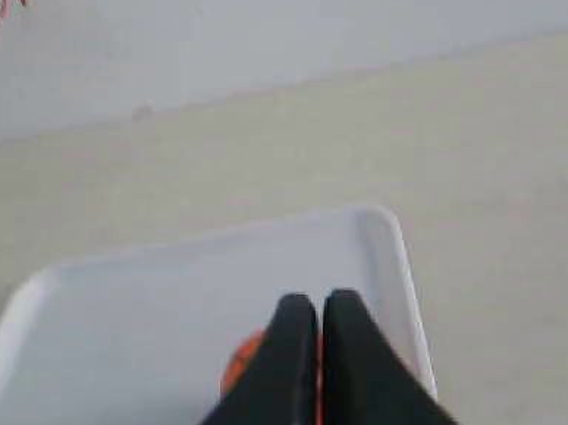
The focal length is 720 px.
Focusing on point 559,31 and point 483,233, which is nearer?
point 483,233

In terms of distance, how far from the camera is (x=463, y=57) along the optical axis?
0.658 metres

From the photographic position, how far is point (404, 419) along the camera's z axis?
0.265 ft

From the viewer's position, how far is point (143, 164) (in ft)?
2.035

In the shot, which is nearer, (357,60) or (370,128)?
(370,128)

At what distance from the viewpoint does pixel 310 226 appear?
0.485 meters

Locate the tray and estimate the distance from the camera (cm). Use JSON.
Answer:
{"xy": [116, 330], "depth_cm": 44.8}

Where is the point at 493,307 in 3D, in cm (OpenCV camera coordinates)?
(11.3, 5.1, 39.0)

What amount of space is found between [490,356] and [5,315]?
30.0 centimetres

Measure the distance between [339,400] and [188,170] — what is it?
0.514m

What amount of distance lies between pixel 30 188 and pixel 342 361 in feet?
1.910

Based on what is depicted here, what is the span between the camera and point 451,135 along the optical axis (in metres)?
0.546

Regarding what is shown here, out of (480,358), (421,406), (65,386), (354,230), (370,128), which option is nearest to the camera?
(421,406)

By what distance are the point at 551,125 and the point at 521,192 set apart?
9.1 centimetres

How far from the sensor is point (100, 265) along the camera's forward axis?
1.652ft

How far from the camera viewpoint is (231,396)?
87 mm

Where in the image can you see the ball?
(242,362)

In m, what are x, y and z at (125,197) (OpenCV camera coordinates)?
(-0.125, -0.013, 0.579)

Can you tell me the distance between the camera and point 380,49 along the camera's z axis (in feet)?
2.133
